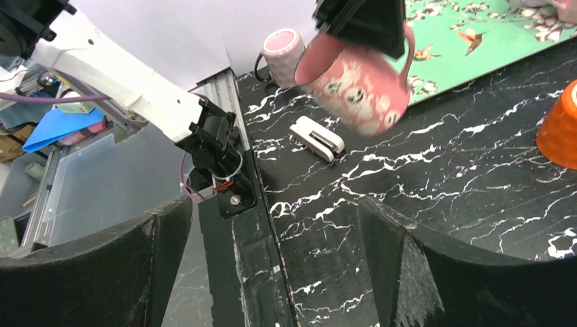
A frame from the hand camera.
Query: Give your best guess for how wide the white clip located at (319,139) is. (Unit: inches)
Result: 1.7
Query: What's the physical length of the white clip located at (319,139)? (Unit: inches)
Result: 3.9
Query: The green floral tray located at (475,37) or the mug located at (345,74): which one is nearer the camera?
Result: mug
